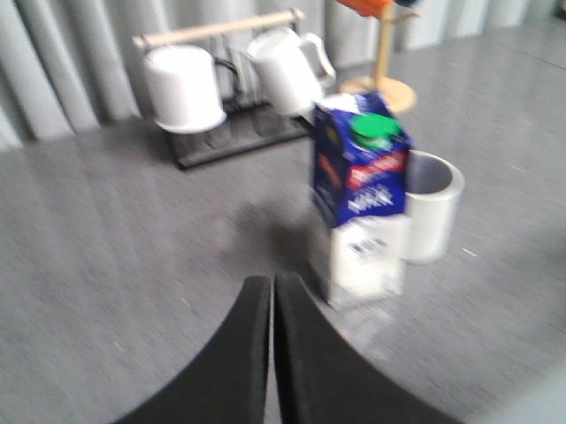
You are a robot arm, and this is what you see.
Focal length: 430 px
### How far is the spot at (307,374) from where the picture was taken, in cm? Answer in a sentence.
It's about 7.0 cm away.

### The spot at (556,374) further away than the spot at (519,277)?
No

### Quick one: depth of the spot at (57,110), in cm? Answer in a sentence.
I'd estimate 72.7 cm.

### What distance is the spot at (262,200) from the camera at, in cm? Tell me briefly.
Maybe 58.7 cm.

### Depth check: is the spot at (389,286) in front of the spot at (472,143) from the camera's point of view?
Yes

### What's the spatial distance between the spot at (389,286) and the spot at (519,277), in cm? Answer in a sentence.
My estimate is 14.1 cm.

### dist the spot at (556,374) to the spot at (57,110), in cm? Tell me briefly.
About 76.3 cm apart.

